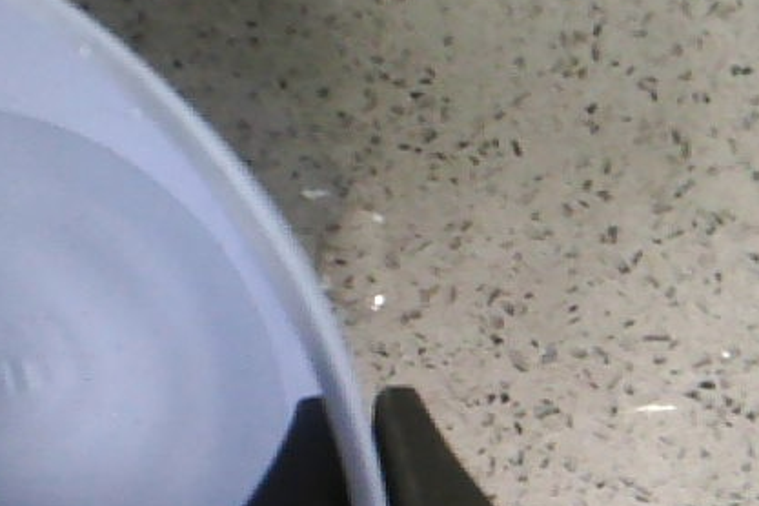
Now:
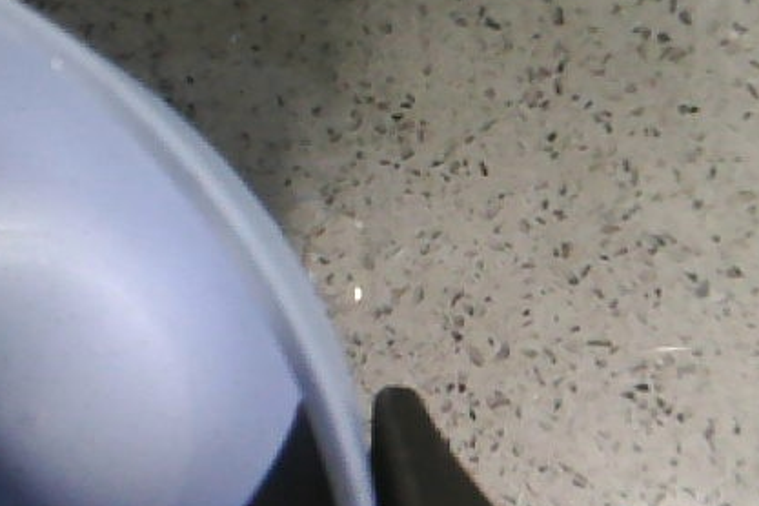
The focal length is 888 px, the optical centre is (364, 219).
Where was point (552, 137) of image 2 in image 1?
[591, 108]
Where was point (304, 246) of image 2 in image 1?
[318, 246]
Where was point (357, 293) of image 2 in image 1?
[380, 297]
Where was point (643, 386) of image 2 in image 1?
[708, 384]
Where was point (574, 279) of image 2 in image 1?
[624, 267]
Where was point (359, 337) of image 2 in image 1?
[385, 347]
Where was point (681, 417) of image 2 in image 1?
[752, 416]
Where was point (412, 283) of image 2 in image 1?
[442, 281]
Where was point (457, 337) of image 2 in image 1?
[497, 340]
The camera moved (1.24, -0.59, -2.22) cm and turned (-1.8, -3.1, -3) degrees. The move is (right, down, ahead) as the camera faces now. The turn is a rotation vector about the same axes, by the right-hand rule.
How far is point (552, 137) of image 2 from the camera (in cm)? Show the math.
In image 1: (591, 108)
Lens distortion: small
Without the rotation = (591, 108) rotated by (1.8, 3.1, 3) degrees = (650, 91)
Parallax in x = 650 − 552 = 98 px
Pixels from centre = 650 − 364 = 286 px
Depth = (focal length × move right − pixels from centre × move ahead) / parallax = (888 × 1.24 − 286 × (-2.22)) / 98 = (1101.12 − (-634.92)) / 98 = 1736.04 / 98 = 17.7 cm
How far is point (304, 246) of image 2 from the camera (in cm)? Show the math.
In image 1: (318, 246)
Lens distortion: small
Without the rotation = (318, 246) rotated by (1.8, 3.1, 3) degrees = (365, 217)
Parallax in x = 365 − 304 = 61 px
Pixels from centre = 365 − 364 = 1 px
Depth = (focal length × move right − pixels from centre × move ahead) / parallax = (888 × 1.24 − 1 × (-2.22)) / 61 = (1101.12 − (-2.22)) / 61 = 1103.34 / 61 = 18.1 cm
